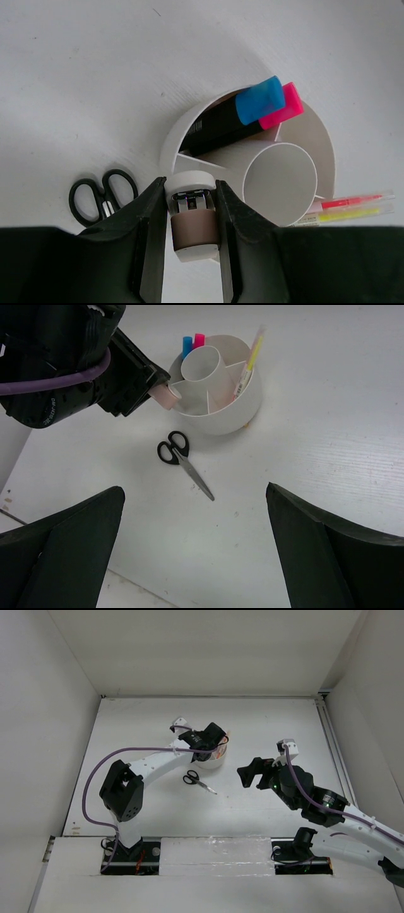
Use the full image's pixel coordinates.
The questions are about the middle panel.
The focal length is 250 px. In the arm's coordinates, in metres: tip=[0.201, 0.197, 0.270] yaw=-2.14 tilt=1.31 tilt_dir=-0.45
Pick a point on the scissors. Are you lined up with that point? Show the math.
Scissors: pixel (180, 456)
Where the gripper would land if lowered straight down: (269, 534)
Gap right in the picture ≈ -0.143 m
Gap up in the picture ≈ 0.144 m
Picture right, in the arm's axes = (cos(yaw), sin(yaw)) = (cos(-2.14), sin(-2.14)) = (-0.539, -0.842)
Picture up, in the arm's axes = (-sin(yaw), cos(yaw)) = (0.842, -0.539)
Move = gap right × picture right + gap up × picture up = -0.143 × (-0.539, -0.842) + 0.144 × (0.842, -0.539) = (0.198, 0.043) m
Target = tip + move = (0.201, 0.197) + (0.198, 0.043) = (0.399, 0.240) m
Distance to move = √(0.198² + 0.043²) = 0.203 m
Lined up (within 0.02 m)? 0.203 ≥ 0.02, so no
